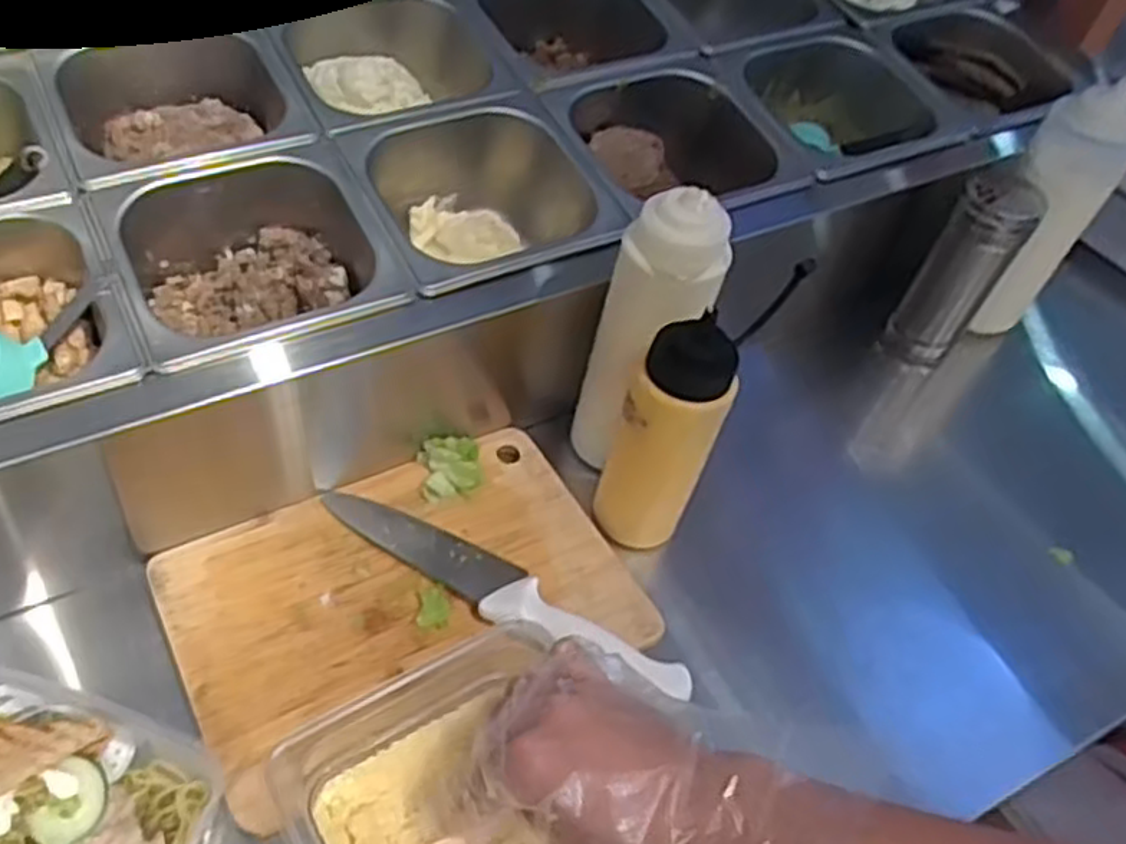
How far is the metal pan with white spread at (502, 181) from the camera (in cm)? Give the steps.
Edges: (337, 142), (627, 220)
Actual size parallel to the image plane ≈ 22.7 cm
Size in pixels = √((627 − 337)² + (220 − 142)²) = 300 px
Focal length ≈ 900 px
Depth = focal length × actual size ÷ size in pixels = 900 × 22.7 ÷ 300 = 68.1 cm
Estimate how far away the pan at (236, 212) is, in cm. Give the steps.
Edges: (131, 308), (386, 232)
Actual size parallel to the image plane ≈ 18.3 cm
Size in pixels = √((386 − 131)² + (308 − 232)²) = 266 px
Depth = focal length × actual size ÷ size in pixels = 900 × 18.3 ÷ 266 = 61.9 cm
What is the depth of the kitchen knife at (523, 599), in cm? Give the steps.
Edges: (320, 494), (690, 697)
Actual size parallel to the image plane ≈ 28.2 cm
Size in pixels = √((690 − 320)² + (697 − 494)²) = 422 px
Depth = focal length × actual size ÷ size in pixels = 900 × 28.2 ÷ 422 = 60.1 cm
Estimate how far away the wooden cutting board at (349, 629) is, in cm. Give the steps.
Edges: (193, 714), (592, 519)
Actual size parallel to the image plane ≈ 29.7 cm
Size in pixels = √((592 − 193)² + (714 − 519)²) = 444 px
Depth = focal length × actual size ÷ size in pixels = 900 × 29.7 ÷ 444 = 60.2 cm
